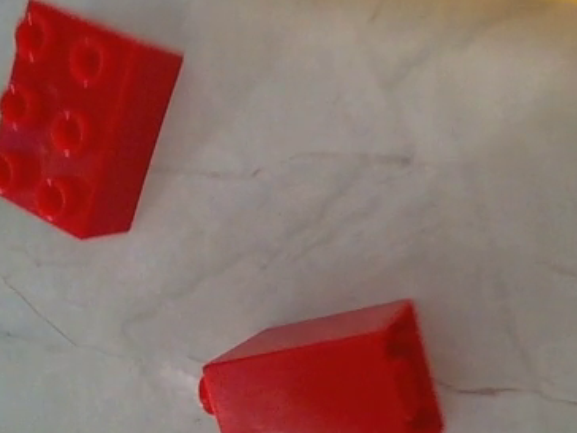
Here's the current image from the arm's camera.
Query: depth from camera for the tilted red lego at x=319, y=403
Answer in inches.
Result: 4.5 inches
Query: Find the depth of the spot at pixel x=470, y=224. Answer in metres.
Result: 0.133 metres
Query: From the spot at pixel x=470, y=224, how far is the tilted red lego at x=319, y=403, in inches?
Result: 2.0 inches
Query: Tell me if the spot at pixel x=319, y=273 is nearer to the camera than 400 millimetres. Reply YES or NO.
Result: YES
